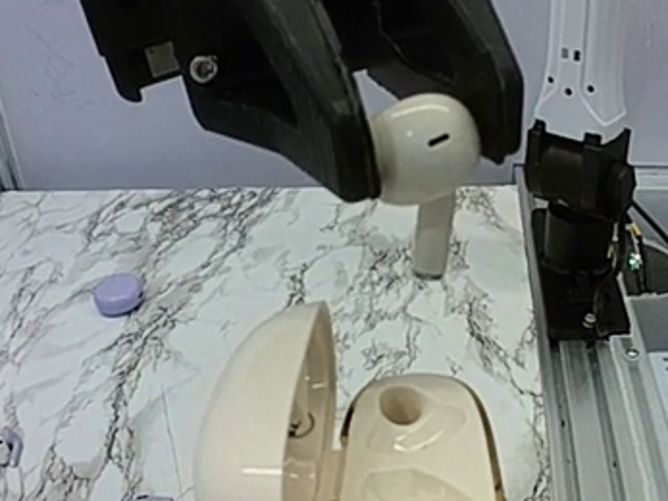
Depth of the white earbud at (422, 149) from the viewer?
A. 3 inches B. 2 inches
A
how far is it the case at (420, 500) to the white earbud at (422, 149)
A. 3 inches B. 2 inches
B
Could you check which is nearer to the camera, the point at (66, 286) or the case at (420, 500)?
A. the point at (66, 286) B. the case at (420, 500)
B
For this image, determine the depth of the point at (470, 110).
A. 2 inches B. 4 inches C. 1 inch
B
Tell me how far into the scene the point at (489, 455) sits, measured from the camera.
A. 2 inches B. 3 inches
B
Could you figure out which of the point at (318, 228) and the point at (181, 193) is farther away?
A. the point at (181, 193) B. the point at (318, 228)
A
Is the gap between the camera and the point at (208, 280) smaller than 60 inches?
A. Yes B. No
A
